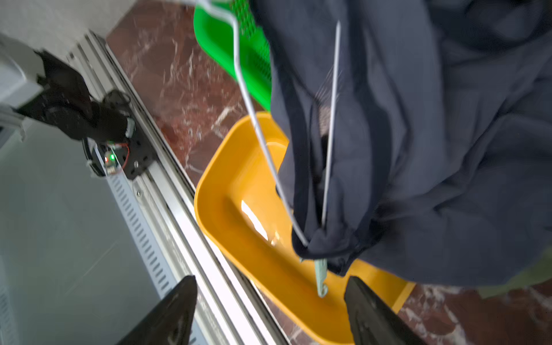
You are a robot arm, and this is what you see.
1. Is the point at 271,289 more remote from the camera than the point at 68,197? (Y/N)
N
2. Is the point at 256,272 more remote from the camera than the point at 132,53? (Y/N)
N
3. Is the point at 211,53 more remote from the camera than the point at 292,172? (Y/N)
Y
4. How far does the point at 211,53 sit from the point at 256,272? Report lengths in millimetres. Digits only.
252
5. How much distance separates the camera from the point at 284,329? Report lengths in millimetres. Digits only.
259
6. Estimate how far the point at 284,329 lies from the point at 292,172 in the physical scene. Report lengths in millimetres. Digits only.
206
